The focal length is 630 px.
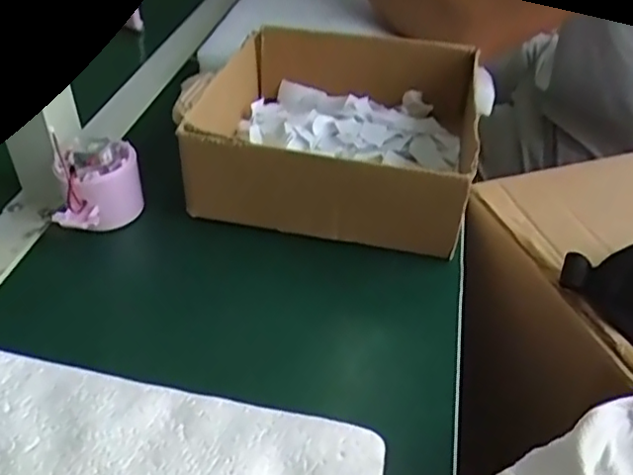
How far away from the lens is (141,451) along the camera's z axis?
312 millimetres

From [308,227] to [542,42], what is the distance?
61.4 cm

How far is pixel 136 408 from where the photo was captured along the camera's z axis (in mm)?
330

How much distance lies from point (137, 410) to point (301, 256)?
0.16 m

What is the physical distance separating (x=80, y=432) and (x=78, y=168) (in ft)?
0.61

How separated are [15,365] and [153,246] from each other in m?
0.14

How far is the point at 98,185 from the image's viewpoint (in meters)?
0.43

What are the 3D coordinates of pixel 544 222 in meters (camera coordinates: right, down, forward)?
(0.171, -0.012, 0.470)

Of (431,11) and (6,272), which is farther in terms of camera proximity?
(431,11)

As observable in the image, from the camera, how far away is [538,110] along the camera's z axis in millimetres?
796

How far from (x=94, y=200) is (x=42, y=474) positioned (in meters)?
0.19

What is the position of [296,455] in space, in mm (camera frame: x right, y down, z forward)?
(-10, 108, 311)

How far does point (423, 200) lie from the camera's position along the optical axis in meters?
0.39

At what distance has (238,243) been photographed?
1.494ft

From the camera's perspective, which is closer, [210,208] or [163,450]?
[163,450]

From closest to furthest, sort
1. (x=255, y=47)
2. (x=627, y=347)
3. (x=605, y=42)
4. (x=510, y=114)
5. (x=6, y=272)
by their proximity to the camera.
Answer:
1. (x=627, y=347)
2. (x=6, y=272)
3. (x=255, y=47)
4. (x=605, y=42)
5. (x=510, y=114)

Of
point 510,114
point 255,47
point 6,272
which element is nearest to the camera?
point 6,272

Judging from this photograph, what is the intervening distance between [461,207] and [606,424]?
0.17 metres

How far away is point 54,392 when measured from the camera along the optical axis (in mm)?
335

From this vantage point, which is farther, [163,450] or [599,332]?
[599,332]

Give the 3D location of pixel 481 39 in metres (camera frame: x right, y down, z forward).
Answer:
(0.164, -0.197, 0.622)

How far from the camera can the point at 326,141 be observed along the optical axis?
49.6cm

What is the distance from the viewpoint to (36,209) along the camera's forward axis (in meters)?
0.46
